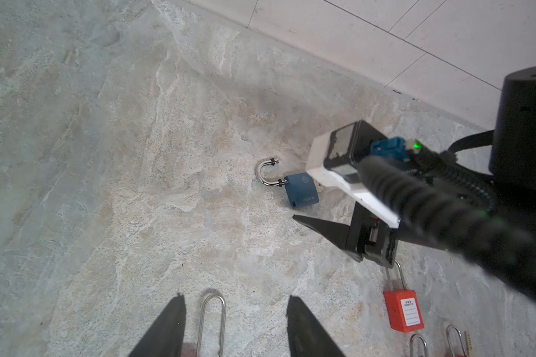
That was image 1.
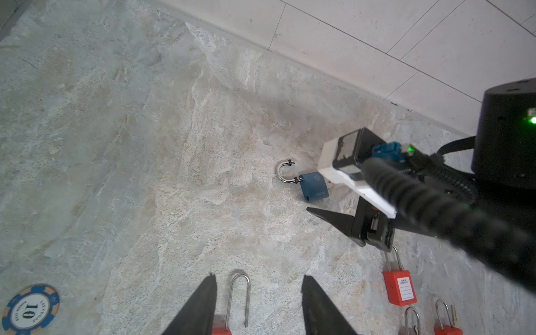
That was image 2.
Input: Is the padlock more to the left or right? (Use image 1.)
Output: right
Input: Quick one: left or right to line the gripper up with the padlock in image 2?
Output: right
